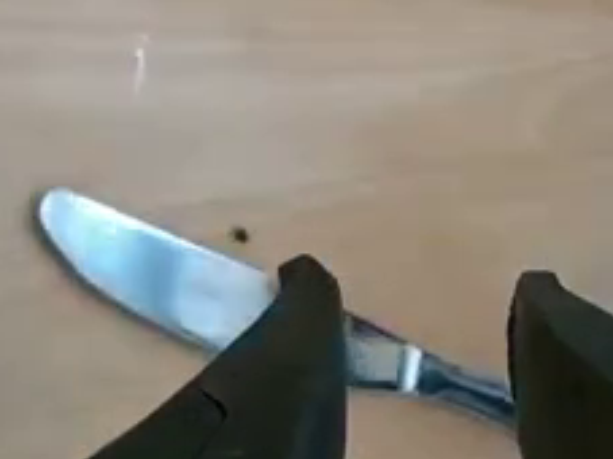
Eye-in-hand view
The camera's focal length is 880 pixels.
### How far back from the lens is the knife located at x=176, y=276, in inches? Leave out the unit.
7.2

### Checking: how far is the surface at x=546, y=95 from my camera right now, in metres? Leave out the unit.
0.293

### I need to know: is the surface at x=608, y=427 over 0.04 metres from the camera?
Yep

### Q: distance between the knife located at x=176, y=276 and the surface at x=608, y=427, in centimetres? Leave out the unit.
12.2

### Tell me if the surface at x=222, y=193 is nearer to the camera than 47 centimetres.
Yep

